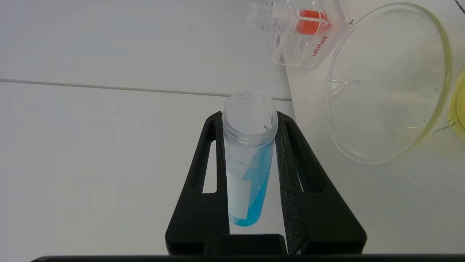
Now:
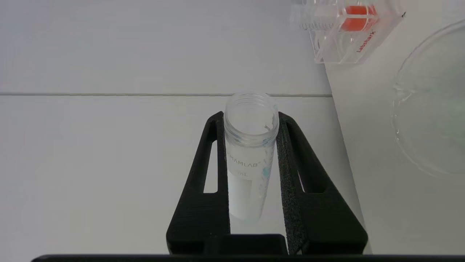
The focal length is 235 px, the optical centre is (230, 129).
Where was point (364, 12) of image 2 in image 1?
[317, 16]
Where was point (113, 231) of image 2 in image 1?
[51, 230]
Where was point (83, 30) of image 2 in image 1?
[37, 15]
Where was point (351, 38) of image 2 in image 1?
[307, 42]
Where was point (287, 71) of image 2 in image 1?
[251, 74]
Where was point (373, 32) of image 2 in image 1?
[325, 37]
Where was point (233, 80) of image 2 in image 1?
[196, 79]
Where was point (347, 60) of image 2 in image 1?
[303, 63]
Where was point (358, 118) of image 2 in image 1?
[313, 121]
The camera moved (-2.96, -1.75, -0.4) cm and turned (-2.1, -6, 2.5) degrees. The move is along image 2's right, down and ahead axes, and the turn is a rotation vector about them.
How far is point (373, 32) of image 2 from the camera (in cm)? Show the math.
In image 1: (325, 37)
Lens distortion: small
Without the rotation = (325, 37) rotated by (2.1, 6, -2.5) degrees = (352, 17)
Disparity in x = 352 − 373 = -21 px
Pixels from centre = 352 − 230 = 122 px
Depth = (focal length × move right − pixels from centre × move ahead) ÷ disparity = (235 × (-2.96) − 122 × (-0.4)) ÷ (-21) = (-695.6 − (-48.8)) ÷ (-21) = -646.8 ÷ (-21) = 30.8 cm
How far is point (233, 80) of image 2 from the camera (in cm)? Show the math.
In image 1: (196, 79)
Lens distortion: small
Without the rotation = (196, 79) rotated by (2.1, 6, -2.5) degrees = (218, 71)
Disparity in x = 218 − 233 = -15 px
Pixels from centre = 218 − 230 = -12 px
Depth = (focal length × move right − pixels from centre × move ahead) ÷ disparity = (235 × (-2.96) − (-12) × (-0.4)) ÷ (-15) = (-695.6 − 4.8) ÷ (-15) = -700.4 ÷ (-15) = 46.7 cm
